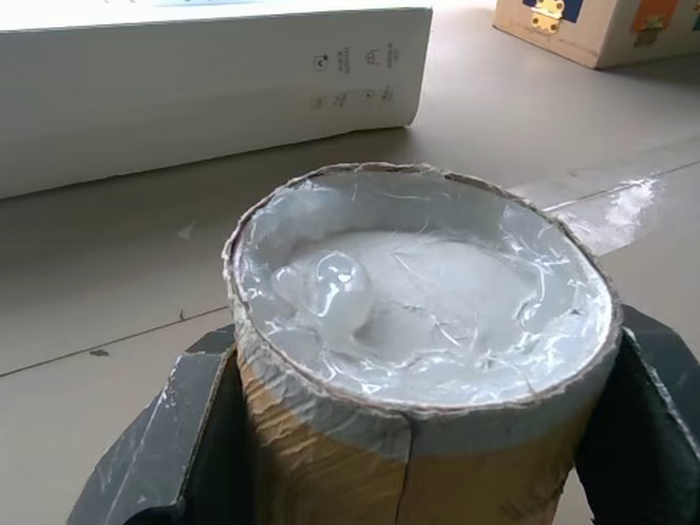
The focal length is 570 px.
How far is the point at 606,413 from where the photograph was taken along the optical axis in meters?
0.077

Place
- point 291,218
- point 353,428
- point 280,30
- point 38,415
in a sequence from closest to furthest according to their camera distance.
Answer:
1. point 353,428
2. point 291,218
3. point 38,415
4. point 280,30

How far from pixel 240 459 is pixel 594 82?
427 millimetres

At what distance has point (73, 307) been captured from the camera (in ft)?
0.598

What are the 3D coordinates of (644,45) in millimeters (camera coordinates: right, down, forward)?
(233, -172, 450)

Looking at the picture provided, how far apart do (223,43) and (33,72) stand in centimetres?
7.6

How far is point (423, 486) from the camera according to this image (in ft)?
0.205

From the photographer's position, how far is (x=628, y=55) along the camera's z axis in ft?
1.470

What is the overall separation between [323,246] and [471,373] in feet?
0.105

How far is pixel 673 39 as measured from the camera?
1.525 ft

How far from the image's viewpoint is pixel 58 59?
22.0 centimetres

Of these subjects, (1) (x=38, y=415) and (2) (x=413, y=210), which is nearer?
(2) (x=413, y=210)

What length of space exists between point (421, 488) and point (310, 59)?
24.6cm

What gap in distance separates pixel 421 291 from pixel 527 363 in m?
0.019

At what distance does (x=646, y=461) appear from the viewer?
0.066m

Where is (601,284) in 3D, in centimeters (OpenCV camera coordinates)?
(3.6, 0.3, 8.1)

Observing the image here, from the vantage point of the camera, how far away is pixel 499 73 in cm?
41.9

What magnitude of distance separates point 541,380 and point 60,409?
0.132 meters

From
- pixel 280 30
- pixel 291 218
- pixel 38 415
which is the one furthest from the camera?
pixel 280 30

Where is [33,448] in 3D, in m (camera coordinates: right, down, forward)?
(-0.079, 0.046, 0.138)

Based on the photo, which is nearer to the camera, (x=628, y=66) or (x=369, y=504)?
(x=369, y=504)

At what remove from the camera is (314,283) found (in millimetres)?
78

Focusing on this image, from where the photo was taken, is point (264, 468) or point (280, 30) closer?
point (264, 468)
